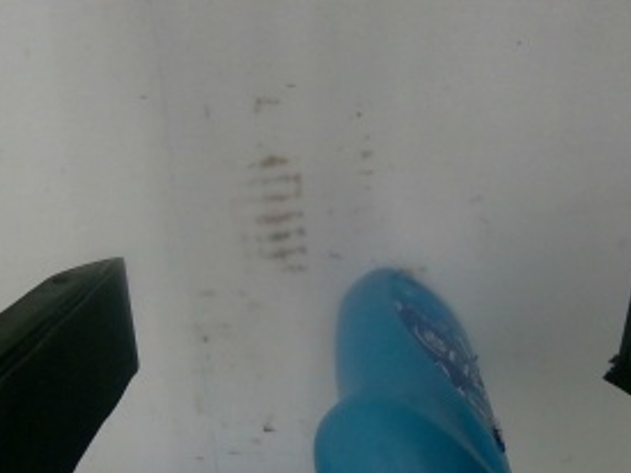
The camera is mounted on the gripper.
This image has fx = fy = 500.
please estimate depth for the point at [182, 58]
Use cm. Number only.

28.7

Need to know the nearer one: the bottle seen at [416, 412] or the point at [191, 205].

bottle seen at [416, 412]

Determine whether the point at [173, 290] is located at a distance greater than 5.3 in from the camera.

Yes

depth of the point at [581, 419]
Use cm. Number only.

30.8

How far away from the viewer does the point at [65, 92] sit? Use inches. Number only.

11.8

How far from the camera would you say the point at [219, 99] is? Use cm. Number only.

29.0

